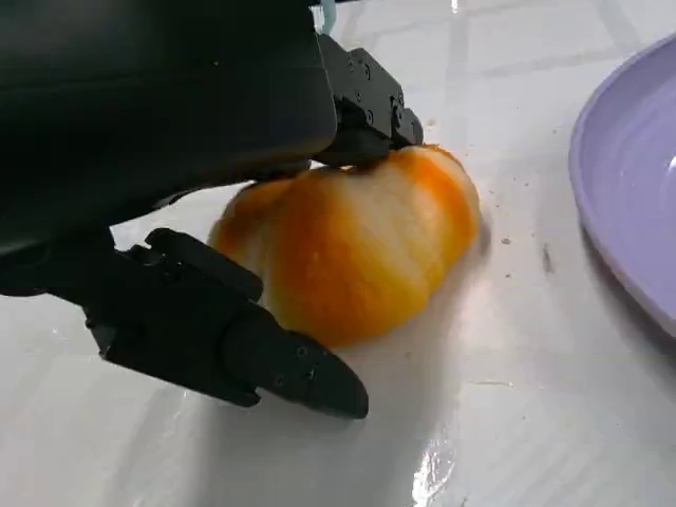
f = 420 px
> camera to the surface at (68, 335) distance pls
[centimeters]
20.6 centimeters, roughly.
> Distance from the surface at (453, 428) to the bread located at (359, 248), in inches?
They're about 2.4 inches apart.
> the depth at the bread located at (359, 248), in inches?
I'd estimate 5.1 inches.
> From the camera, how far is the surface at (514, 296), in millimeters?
That's 146 millimeters.
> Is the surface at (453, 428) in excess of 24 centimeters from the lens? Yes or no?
no
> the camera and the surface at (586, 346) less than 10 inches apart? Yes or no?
yes
